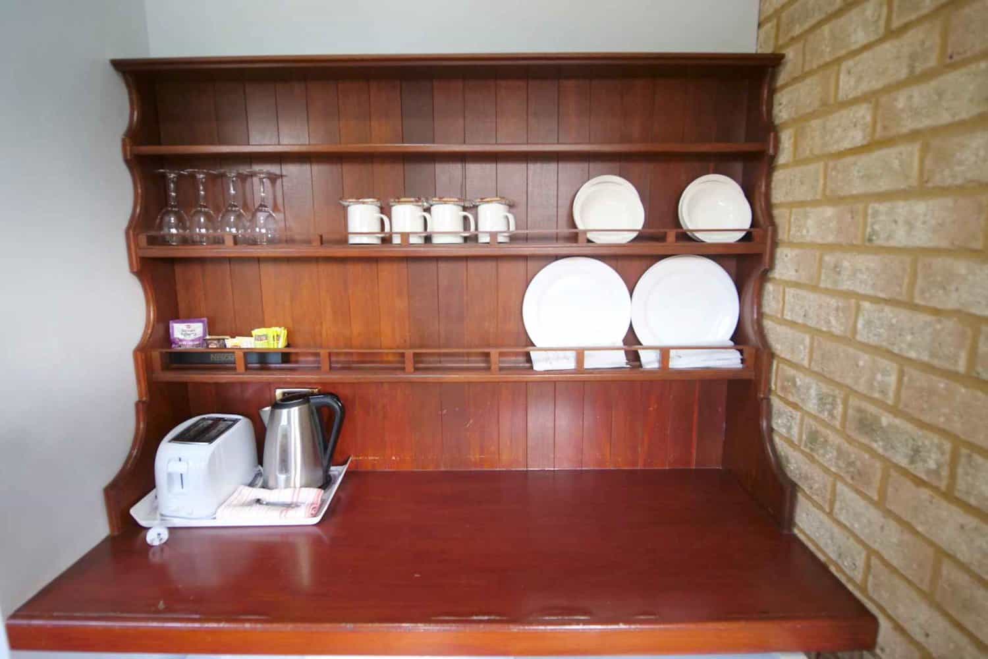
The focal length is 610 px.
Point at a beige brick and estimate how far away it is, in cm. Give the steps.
Position in the image: (914, 335)
Opposite edges: (857, 318), (966, 350)
Size in pixels = √((966 - 857)² + (350 - 318)²) = 114 px
Real size ≈ 17.2 cm
Distance from the camera = focal length · real size / size in pixels = 610 · 17.2 / 114 = 92.0 cm
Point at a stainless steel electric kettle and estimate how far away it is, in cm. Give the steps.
Position in the image: (300, 441)
Opposite edges: (284, 486), (314, 395)
Size in pixels = √((314 - 284)² + (486 - 395)²) = 96 px
Real size ≈ 21.4 cm
Distance from the camera = focal length · real size / size in pixels = 610 · 21.4 / 96 = 136.0 cm
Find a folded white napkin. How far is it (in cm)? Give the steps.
Position in the image: (263, 512)
Opposite edges: (217, 511), (321, 500)
Size in pixels = √((321 - 217)² + (511 - 500)²) = 105 px
Real size ≈ 22.9 cm
Distance from the camera = focal length · real size / size in pixels = 610 · 22.9 / 105 = 133.0 cm
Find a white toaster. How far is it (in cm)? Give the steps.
Position in the image: (203, 464)
Opposite edges: (158, 511), (248, 420)
Size in pixels = √((248 - 158)² + (511 - 420)²) = 128 px
Real size ≈ 27.0 cm
Distance from the camera = focal length · real size / size in pixels = 610 · 27.0 / 128 = 128.7 cm
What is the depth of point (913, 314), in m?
0.926
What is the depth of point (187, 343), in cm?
138.7
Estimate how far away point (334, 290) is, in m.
1.450
